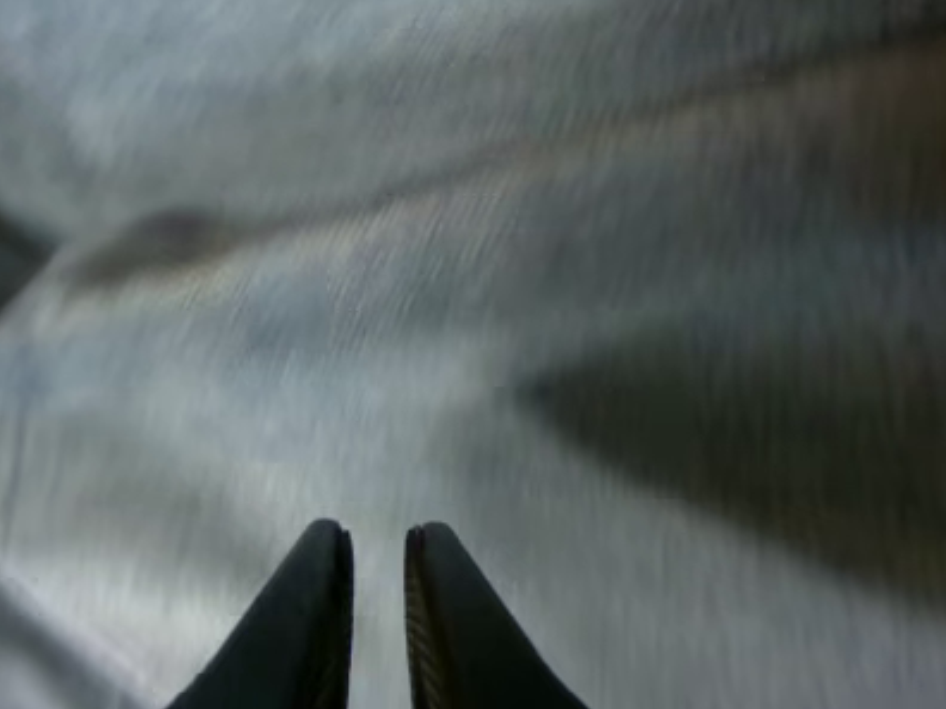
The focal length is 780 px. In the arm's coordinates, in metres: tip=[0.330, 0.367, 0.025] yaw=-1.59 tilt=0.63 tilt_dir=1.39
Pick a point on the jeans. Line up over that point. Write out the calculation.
Jeans: at (660, 158)
Going straight down, the gripper lands at: (498, 451)
Offset right in the picture ≈ 0.018 m
Offset up in the picture ≈ 0.047 m
Picture right, in the arm's axes = (cos(yaw), sin(yaw)) = (cos(-1.59), sin(-1.59)) = (-0.019, -1.000)
Picture up, in the arm's axes = (-sin(yaw), cos(yaw)) = (1.000, -0.019)
Move = offset right * picture right + offset up * picture up = 0.018 * (-0.019, -1.000) + 0.047 * (1.000, -0.019) = (0.047, -0.019) m
Goal = tip + move = (0.330, 0.367) + (0.047, -0.019) = (0.377, 0.348) m
Distance to move = sqrt(0.047^2 + (-0.019)^2) = 0.051 m
Lined up before moving (within 0.02 m)? 0.051 >= 0.02, so no
